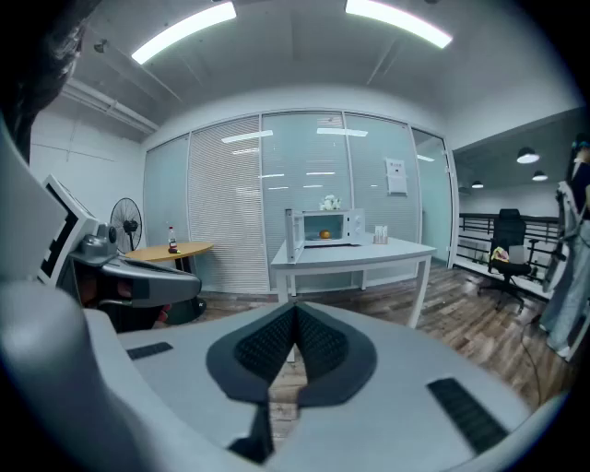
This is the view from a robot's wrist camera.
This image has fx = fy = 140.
Q1. Distance of point (393, 147) from the lens? Report lengths in metres.
A1. Approx. 1.48 m

Q2. Let me know the depth of point (289, 197). Report lengths in metres.
A2. Approx. 1.59 m

Q3. From where this photo was taken, how far away is point (213, 180)? Report lengths in metres.
A3. Approx. 1.58 m

Q4. Which has the larger distance to the camera, point (188, 250) or point (342, 149)?
A4. Point (342, 149)

Q5. From the camera, how far is point (194, 194)? Report lengths in metres.
A5. Approx. 1.61 m

Q6. is point (392, 269) closer than 4 m to the camera
A6. Yes

